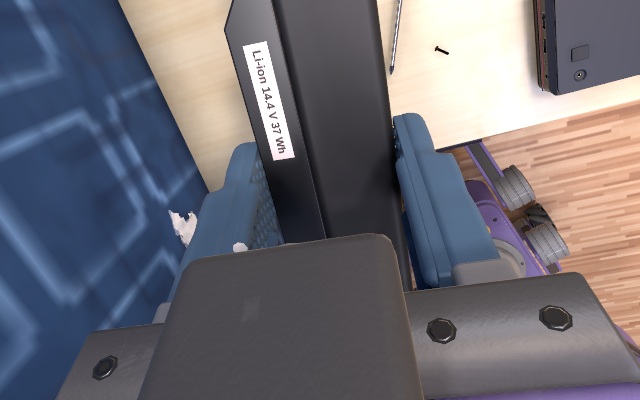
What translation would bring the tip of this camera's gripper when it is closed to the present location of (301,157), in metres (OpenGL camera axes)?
(-0.011, -0.001, 0.012)

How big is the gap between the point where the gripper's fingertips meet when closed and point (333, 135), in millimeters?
18

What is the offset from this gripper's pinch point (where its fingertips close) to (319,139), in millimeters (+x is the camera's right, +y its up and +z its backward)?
(-5, 5, 16)

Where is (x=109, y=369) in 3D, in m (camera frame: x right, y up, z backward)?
(-0.038, -0.031, -0.073)

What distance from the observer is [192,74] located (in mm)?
395

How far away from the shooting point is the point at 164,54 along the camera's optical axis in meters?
0.39

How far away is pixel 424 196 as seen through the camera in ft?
0.35

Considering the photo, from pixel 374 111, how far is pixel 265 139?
4.0 centimetres

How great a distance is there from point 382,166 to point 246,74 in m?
0.06

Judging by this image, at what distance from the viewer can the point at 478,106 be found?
0.39 metres

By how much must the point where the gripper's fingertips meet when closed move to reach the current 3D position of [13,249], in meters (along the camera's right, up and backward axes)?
(-0.176, -0.044, -0.068)

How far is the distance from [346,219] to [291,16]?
74 millimetres

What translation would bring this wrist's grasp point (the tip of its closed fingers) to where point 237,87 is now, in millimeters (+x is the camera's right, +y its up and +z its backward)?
(-86, 95, -240)

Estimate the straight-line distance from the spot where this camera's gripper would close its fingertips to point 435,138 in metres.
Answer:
0.27

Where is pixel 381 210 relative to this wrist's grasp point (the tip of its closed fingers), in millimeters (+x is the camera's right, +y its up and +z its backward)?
(19, -20, 5)

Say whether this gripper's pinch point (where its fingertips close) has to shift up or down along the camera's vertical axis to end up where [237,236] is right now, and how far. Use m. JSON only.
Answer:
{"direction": "down", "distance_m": 0.026}

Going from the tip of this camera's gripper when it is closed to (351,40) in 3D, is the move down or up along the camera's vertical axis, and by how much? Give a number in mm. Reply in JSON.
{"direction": "up", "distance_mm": 34}

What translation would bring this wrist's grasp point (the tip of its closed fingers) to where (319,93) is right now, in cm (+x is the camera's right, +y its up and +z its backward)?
(-0.5, 1.9, 2.3)

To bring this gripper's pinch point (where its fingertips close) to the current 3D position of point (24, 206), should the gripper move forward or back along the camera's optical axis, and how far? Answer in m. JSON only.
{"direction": "forward", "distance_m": 0.080}

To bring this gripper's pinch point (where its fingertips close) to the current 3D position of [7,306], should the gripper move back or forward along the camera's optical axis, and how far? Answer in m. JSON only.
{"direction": "forward", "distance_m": 0.058}
